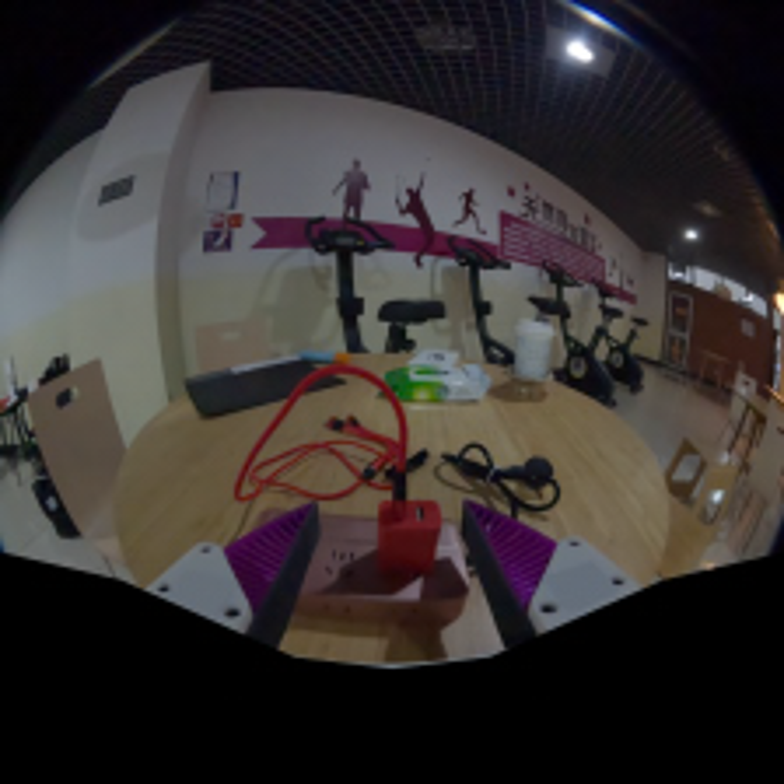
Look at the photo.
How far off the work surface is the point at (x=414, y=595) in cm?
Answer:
3
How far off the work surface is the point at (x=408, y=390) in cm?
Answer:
2
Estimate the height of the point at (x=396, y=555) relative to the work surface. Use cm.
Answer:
5
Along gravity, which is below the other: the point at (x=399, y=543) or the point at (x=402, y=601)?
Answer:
point at (x=402, y=601)
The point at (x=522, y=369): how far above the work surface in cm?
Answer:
6
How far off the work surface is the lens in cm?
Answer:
20
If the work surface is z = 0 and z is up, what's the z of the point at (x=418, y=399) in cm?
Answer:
0
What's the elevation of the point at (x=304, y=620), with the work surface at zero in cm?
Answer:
0
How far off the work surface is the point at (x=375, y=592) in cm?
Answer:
3
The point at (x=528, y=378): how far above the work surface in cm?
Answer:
4
